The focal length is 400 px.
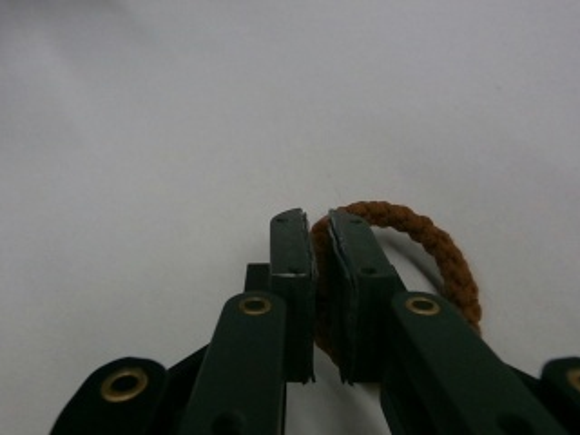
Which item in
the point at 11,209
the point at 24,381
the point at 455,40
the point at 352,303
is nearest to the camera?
the point at 352,303

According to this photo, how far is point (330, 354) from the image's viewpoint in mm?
91

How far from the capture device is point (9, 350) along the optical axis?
11.5cm

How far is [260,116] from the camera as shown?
0.17 m

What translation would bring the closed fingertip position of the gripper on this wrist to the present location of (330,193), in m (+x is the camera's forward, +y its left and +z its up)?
(0.033, -0.008, 0.015)

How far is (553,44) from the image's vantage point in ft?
0.63

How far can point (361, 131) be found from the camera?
16.3 centimetres

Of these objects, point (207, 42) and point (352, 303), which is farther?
point (207, 42)

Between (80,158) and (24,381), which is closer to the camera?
(24,381)

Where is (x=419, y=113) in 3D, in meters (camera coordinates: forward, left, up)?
(0.168, -0.055, 0.044)

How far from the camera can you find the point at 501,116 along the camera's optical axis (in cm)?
16.5

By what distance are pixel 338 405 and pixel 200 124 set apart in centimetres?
12.2

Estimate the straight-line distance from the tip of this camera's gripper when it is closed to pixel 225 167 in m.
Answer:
0.06

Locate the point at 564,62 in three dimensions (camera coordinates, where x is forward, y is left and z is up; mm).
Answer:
(184, -127, 72)

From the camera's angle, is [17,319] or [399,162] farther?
[399,162]

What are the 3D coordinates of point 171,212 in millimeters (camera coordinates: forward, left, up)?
(142, 43, 2)

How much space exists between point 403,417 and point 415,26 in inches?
7.80

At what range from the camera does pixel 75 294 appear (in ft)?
0.41

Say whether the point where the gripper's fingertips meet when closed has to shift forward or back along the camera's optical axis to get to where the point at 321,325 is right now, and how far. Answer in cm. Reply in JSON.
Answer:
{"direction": "back", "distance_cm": 2.3}

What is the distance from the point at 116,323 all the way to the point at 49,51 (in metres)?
0.17

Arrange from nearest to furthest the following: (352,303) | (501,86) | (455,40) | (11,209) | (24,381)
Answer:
(352,303)
(24,381)
(11,209)
(501,86)
(455,40)

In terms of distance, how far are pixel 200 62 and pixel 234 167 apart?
0.07m

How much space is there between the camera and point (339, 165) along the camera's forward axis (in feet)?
0.50

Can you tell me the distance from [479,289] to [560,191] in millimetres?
57

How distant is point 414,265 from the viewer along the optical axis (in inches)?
4.35

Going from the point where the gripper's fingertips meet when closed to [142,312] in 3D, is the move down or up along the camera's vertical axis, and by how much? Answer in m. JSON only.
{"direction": "down", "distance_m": 0.023}

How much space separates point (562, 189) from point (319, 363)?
0.371 ft
